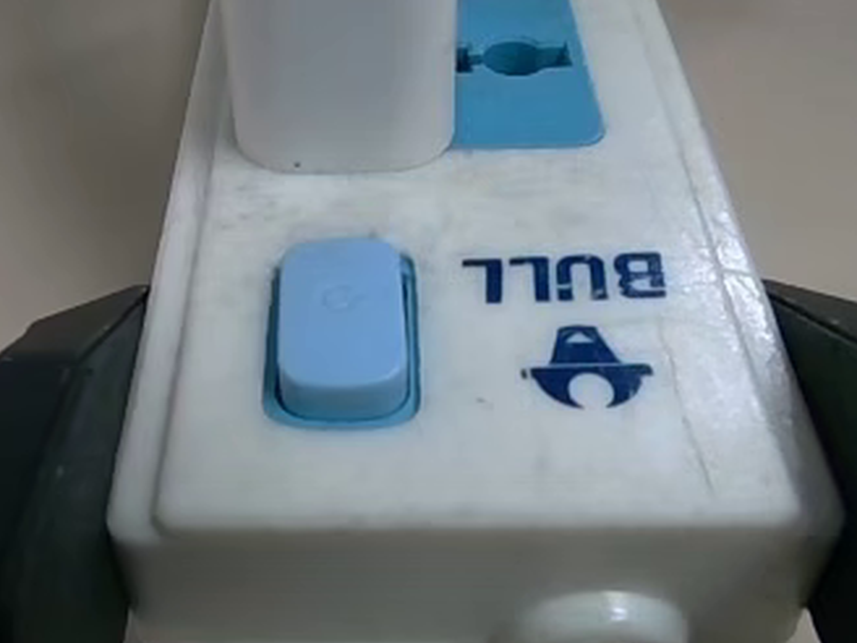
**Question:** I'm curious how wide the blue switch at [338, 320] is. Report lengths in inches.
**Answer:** 0.4 in.

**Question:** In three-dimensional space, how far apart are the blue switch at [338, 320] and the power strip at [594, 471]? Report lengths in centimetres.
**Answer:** 2.4 cm.

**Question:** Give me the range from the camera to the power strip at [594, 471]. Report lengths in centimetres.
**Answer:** 7.9 cm.

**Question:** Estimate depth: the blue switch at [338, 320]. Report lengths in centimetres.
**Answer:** 8.6 cm.

